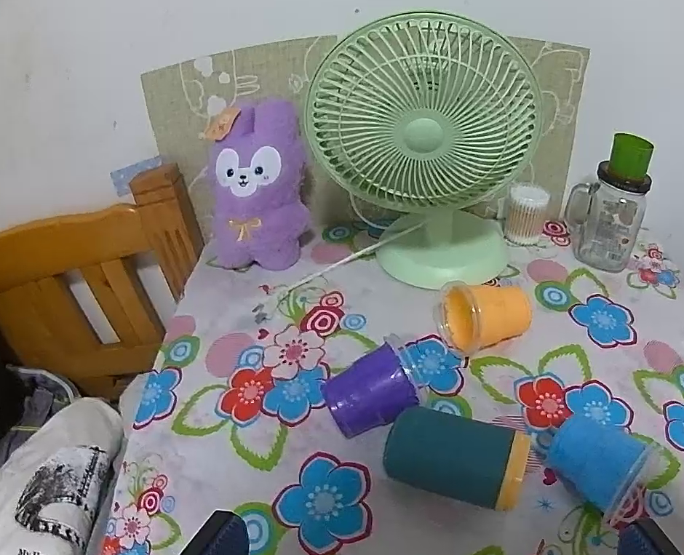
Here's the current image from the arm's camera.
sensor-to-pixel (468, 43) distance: 337 millimetres
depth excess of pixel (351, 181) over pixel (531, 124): 75 millimetres
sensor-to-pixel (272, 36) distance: 528 millimetres
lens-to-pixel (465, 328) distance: 458 millimetres
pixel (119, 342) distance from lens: 830 millimetres
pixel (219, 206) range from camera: 587 millimetres
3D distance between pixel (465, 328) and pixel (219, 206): 356 millimetres
